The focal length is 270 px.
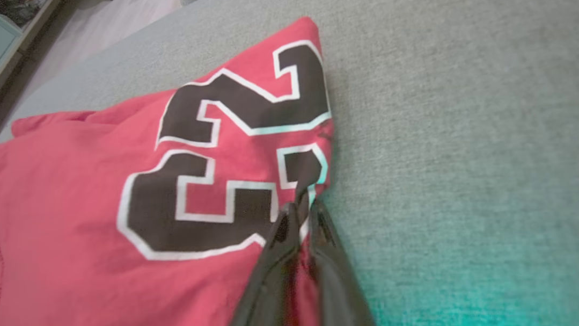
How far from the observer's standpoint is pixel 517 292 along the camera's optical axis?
7.6cm

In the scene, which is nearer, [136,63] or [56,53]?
[136,63]

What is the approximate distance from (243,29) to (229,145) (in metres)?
0.14

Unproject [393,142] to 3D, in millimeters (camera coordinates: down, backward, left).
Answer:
(-9, -111, -44)

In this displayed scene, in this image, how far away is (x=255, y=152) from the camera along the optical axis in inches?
3.94

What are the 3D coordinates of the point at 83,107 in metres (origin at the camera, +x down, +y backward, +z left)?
(-0.054, -0.260, 0.200)

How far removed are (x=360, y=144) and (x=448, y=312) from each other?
2.70 inches

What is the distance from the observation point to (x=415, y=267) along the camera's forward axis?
0.294 ft

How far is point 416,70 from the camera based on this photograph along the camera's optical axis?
0.400ft

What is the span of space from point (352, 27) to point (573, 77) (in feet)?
0.34

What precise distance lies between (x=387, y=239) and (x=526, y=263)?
42 millimetres

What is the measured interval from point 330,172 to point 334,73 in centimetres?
5.9

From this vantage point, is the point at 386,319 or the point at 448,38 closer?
the point at 386,319

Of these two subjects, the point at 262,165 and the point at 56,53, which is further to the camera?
the point at 56,53

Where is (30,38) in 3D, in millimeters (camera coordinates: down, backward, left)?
(-851, -1787, 1773)

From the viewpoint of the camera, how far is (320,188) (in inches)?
3.85

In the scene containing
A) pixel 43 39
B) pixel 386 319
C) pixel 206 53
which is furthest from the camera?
pixel 43 39

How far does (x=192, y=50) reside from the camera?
223 mm

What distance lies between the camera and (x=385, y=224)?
0.10 m

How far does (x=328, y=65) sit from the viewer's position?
0.480 feet

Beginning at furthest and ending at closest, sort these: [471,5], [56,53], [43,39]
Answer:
[43,39] > [56,53] > [471,5]

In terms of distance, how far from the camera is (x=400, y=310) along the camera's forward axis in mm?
86
